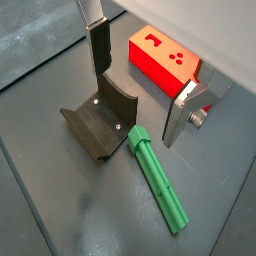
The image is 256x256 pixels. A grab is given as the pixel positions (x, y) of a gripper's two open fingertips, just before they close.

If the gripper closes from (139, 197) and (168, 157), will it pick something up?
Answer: Yes

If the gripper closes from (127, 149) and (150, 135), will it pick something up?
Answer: No

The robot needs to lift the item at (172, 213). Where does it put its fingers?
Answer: [[143, 185], [166, 168]]

